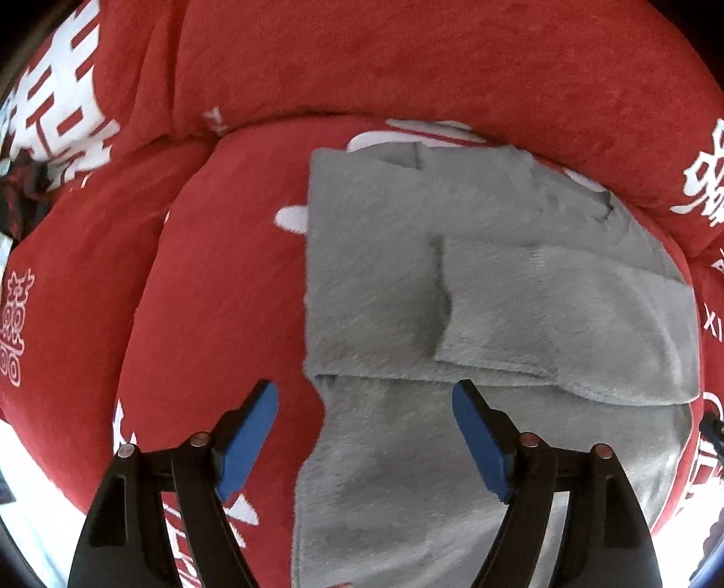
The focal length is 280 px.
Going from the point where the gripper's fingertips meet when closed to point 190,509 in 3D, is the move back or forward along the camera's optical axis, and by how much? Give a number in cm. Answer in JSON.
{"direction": "back", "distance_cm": 8.8}

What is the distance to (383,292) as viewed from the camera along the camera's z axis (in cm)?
15.5

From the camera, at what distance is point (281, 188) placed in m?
0.205

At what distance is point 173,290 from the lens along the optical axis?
0.190 meters

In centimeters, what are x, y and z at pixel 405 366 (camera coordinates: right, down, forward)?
(2.3, 3.1, 14.4)

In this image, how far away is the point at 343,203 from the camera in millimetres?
172

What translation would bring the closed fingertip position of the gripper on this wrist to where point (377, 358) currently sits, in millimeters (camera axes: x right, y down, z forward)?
(8, -8, 15)

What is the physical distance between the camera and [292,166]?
20.9 cm

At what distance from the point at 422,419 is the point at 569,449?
0.104 meters

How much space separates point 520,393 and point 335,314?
0.387 feet

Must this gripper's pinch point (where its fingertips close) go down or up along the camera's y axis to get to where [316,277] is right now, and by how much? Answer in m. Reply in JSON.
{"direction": "up", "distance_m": 0.053}

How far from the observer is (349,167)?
7.12 inches

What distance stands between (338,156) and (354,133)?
2.24 inches

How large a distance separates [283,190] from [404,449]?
8.10 inches

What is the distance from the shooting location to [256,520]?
138 mm

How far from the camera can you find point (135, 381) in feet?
0.565

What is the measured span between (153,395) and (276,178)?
8.18 inches

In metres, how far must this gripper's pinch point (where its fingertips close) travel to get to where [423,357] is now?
0.037

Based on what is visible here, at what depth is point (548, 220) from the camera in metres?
0.173

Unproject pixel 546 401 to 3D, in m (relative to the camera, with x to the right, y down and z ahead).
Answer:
(0.111, 0.056, 0.133)

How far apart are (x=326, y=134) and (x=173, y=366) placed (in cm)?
23.8

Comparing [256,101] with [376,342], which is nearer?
[376,342]

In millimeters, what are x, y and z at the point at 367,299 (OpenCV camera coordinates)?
(3, -5, 153)

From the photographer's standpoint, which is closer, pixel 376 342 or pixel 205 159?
pixel 376 342

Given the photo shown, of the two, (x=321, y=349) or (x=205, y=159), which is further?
(x=205, y=159)
